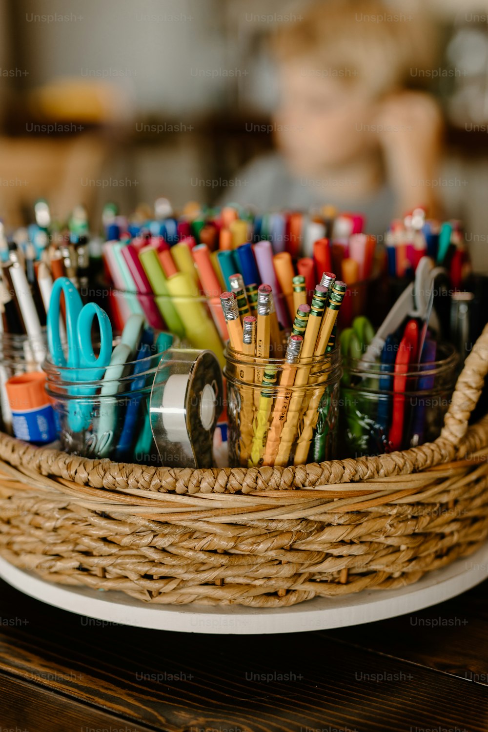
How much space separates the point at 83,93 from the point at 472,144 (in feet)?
4.19

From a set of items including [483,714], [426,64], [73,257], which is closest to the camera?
[483,714]

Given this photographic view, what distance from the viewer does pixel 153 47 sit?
2084 millimetres

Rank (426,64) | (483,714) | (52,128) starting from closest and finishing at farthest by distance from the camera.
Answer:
(483,714) < (426,64) < (52,128)

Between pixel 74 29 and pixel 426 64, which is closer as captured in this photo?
pixel 426 64

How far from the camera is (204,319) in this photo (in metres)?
0.53

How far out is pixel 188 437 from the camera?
1.40 feet

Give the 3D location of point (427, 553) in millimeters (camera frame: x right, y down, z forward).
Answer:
(134, 137, 454)

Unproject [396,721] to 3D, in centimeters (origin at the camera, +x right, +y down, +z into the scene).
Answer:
(9, 22, 38)

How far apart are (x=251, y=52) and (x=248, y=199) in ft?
1.79

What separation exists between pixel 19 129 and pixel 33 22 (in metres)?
0.38

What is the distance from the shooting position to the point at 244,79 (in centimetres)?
204

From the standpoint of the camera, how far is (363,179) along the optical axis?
5.97 feet

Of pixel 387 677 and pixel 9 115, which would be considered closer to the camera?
pixel 387 677

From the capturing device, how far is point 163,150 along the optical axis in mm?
2189

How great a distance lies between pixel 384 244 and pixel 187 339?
0.26m

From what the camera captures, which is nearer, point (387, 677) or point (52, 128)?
point (387, 677)

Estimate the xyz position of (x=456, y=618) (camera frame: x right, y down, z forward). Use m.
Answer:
(0.16, 0.19, 0.47)

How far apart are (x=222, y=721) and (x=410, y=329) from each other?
0.30 metres

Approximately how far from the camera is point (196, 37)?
6.76ft

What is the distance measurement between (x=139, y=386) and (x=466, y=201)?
170cm

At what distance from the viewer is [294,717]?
0.38 meters

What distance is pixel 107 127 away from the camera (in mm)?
2111
